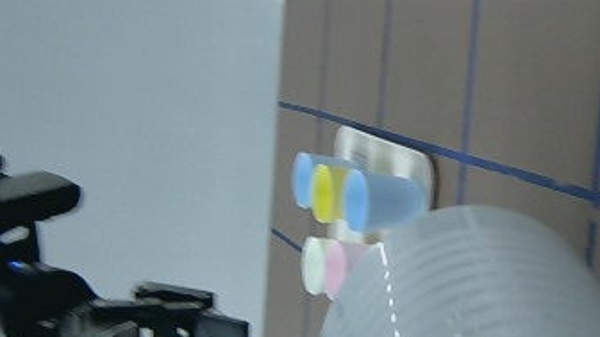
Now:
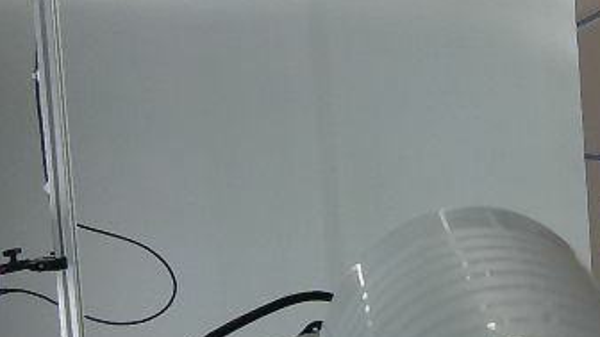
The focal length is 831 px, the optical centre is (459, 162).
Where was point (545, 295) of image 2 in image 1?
moved
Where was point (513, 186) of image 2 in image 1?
[192, 115]
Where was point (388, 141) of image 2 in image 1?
[56, 50]
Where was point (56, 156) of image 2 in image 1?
out of view
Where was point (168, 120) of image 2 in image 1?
out of view
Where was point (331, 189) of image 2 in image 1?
out of view
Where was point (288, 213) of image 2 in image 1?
out of view
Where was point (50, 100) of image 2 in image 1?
out of view
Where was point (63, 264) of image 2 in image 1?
out of view
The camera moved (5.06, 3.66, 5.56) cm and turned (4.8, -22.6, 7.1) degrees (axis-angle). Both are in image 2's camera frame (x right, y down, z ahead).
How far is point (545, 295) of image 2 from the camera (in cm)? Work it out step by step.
Same point in image 1: it moved, so can't triangulate
Depth ≈ 14.6 cm
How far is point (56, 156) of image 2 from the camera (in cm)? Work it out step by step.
Same point in image 1: out of view, so can't triangulate
Depth ≈ 141.0 cm
